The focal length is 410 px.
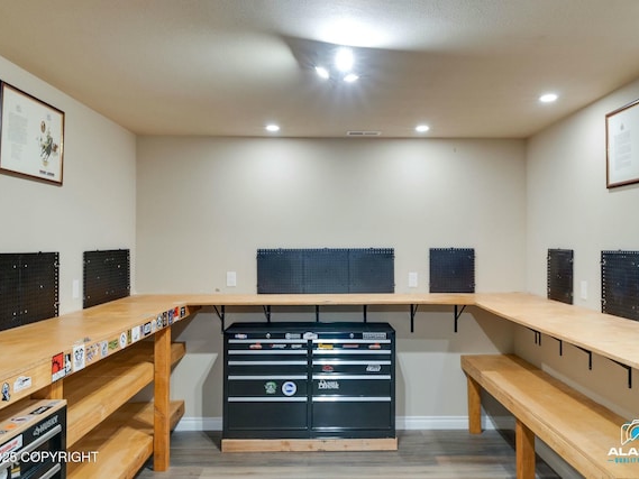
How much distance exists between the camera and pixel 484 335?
145 inches

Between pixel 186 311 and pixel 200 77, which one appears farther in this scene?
pixel 186 311

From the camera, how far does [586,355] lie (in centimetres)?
264

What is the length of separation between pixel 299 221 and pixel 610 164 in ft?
7.75

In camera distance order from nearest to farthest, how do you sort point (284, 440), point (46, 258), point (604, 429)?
point (604, 429) → point (46, 258) → point (284, 440)

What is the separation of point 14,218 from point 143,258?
4.74ft

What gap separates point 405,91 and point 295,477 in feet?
8.94

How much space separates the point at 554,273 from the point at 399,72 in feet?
6.72

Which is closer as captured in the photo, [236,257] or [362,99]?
[362,99]

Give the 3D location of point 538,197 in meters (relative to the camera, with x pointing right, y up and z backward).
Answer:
(1.88, 0.36, -3.45)

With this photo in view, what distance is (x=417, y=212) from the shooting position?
3699 millimetres

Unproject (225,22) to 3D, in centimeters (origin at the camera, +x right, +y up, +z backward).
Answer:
(-41, 94, -179)

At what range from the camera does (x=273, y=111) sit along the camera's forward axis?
2.98 metres

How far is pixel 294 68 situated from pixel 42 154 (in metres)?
1.59

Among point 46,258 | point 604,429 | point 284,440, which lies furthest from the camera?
point 284,440

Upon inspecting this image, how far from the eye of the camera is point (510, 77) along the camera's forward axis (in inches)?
91.3

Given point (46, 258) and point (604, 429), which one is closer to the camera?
point (604, 429)

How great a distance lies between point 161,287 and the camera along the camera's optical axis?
3.71 m

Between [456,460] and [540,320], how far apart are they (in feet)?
4.74

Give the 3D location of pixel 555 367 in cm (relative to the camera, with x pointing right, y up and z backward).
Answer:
(178, -96, -302)

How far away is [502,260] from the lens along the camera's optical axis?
367 cm

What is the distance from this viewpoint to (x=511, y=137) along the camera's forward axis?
363cm

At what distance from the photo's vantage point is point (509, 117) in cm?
304
